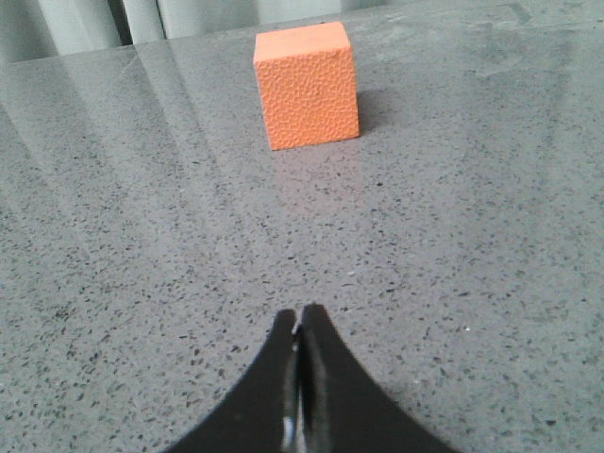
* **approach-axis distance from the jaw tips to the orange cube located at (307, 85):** 19.8 cm
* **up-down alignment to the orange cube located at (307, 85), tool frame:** 4.5 cm up
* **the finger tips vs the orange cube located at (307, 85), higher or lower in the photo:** lower
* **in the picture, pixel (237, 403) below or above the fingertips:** below
